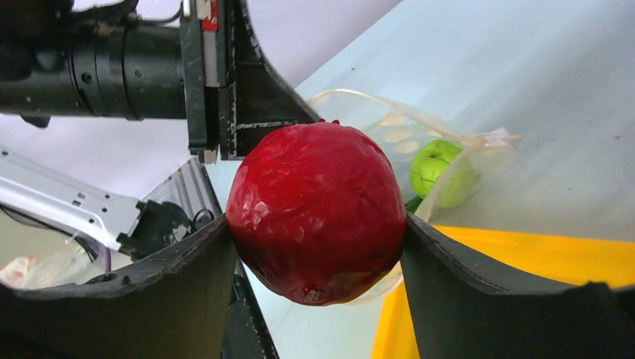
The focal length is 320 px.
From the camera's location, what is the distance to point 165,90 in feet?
0.600

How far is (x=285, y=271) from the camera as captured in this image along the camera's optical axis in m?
0.110

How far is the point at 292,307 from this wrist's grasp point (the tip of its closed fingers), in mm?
306

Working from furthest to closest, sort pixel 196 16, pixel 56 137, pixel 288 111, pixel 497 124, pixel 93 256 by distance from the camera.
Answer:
1. pixel 93 256
2. pixel 56 137
3. pixel 497 124
4. pixel 288 111
5. pixel 196 16

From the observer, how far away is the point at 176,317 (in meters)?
0.081

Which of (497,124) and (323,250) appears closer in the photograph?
(323,250)

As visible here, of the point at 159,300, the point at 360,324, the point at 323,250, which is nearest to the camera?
the point at 159,300

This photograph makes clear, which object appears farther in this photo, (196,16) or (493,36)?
(493,36)

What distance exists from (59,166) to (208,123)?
0.643m

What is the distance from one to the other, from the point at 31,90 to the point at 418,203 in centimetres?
35.1

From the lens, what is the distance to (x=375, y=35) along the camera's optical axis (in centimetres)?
68.5

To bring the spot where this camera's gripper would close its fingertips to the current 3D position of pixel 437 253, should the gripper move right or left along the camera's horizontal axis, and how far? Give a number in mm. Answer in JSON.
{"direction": "right", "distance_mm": 36}

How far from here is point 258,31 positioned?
66.4 cm

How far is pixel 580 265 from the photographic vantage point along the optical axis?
0.272 m

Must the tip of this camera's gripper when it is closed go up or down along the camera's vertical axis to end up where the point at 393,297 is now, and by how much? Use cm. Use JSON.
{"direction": "down", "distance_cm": 9.3}

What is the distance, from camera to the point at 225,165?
2.216ft

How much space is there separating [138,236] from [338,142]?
38.5 cm

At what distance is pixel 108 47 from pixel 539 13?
597mm

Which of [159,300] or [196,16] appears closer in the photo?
[159,300]

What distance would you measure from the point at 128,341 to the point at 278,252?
5.2 centimetres

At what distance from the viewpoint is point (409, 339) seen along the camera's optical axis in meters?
0.312

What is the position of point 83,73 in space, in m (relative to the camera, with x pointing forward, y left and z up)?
(0.170, 0.126, 0.057)

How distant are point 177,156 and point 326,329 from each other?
0.549m

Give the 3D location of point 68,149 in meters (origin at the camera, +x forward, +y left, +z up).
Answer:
(0.629, 0.497, 0.061)

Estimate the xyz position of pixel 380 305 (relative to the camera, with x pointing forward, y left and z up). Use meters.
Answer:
(0.365, -0.068, -0.142)

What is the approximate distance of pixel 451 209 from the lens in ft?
1.269

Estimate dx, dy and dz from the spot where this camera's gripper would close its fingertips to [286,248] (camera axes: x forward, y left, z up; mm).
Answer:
(-42, 11, -5)
